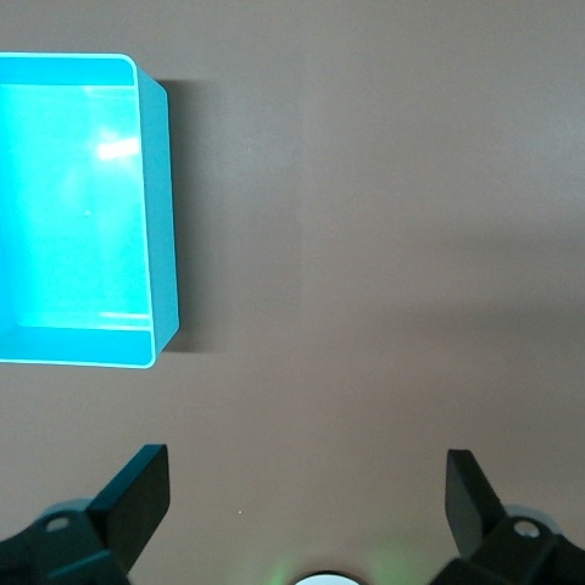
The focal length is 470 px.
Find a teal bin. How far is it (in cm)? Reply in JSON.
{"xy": [61, 274], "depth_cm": 60.6}
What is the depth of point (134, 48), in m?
0.540
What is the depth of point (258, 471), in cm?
66.0
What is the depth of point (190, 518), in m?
0.681
